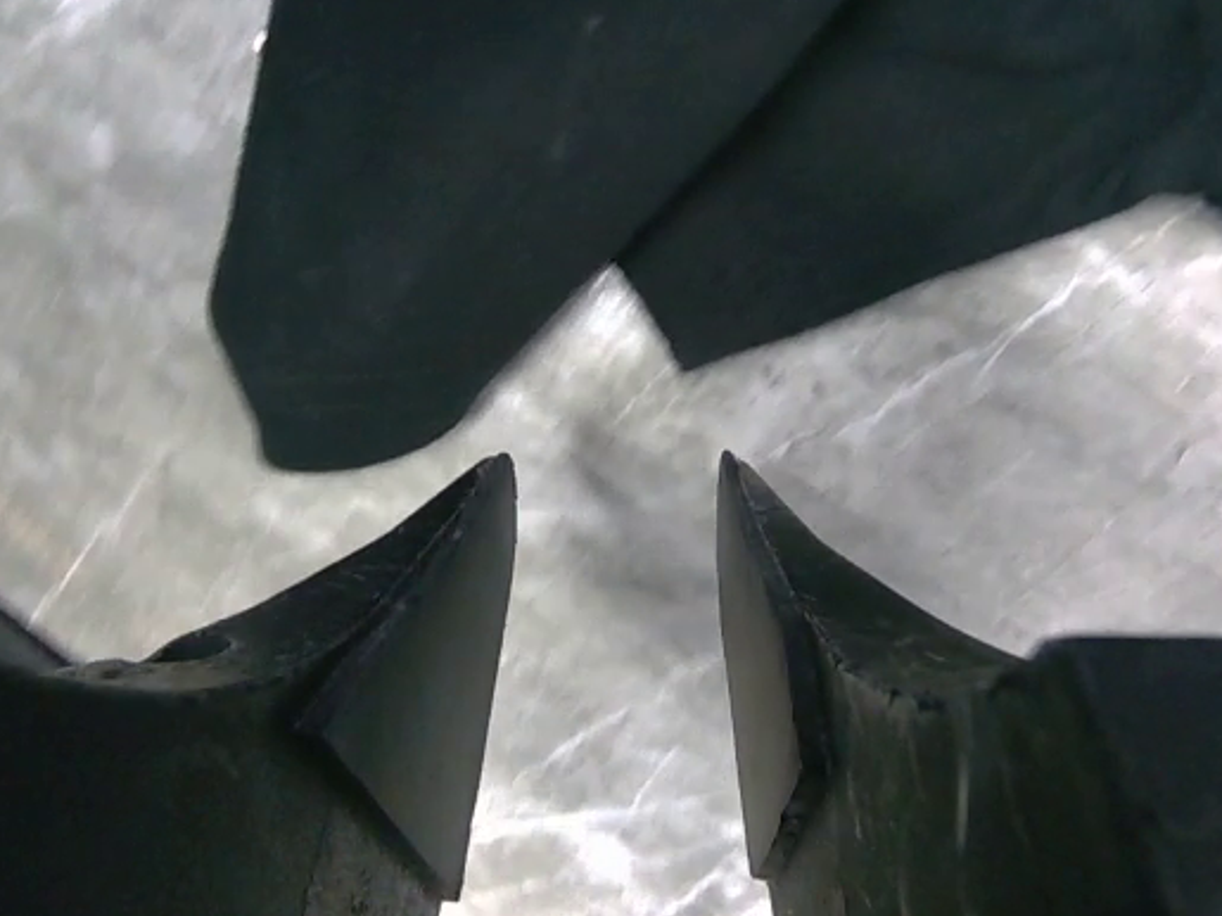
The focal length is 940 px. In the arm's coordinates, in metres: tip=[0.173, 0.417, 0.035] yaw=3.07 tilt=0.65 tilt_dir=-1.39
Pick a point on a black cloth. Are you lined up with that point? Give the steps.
Black cloth: pixel (786, 58)
Going straight down, the gripper lands at: (638, 442)
Offset right in the image: about 0.024 m
Offset up in the image: about 0.066 m
Image right, in the arm's axes = (cos(yaw), sin(yaw)) = (cos(3.07), sin(3.07)) = (-0.997, 0.072)
Image up, in the arm's axes = (-sin(yaw), cos(yaw)) = (-0.072, -0.997)
Move = offset right * image right + offset up * image up = 0.024 * (-0.997, 0.072) + 0.066 * (-0.072, -0.997) = (-0.029, -0.064) m
Goal = tip + move = (0.173, 0.417) + (-0.029, -0.064) = (0.144, 0.353) m
Length of the move = sqrt((-0.029)^2 + (-0.064)^2) = 0.070 m
Lined up (within 0.02 m)? 0.070 >= 0.02, so no
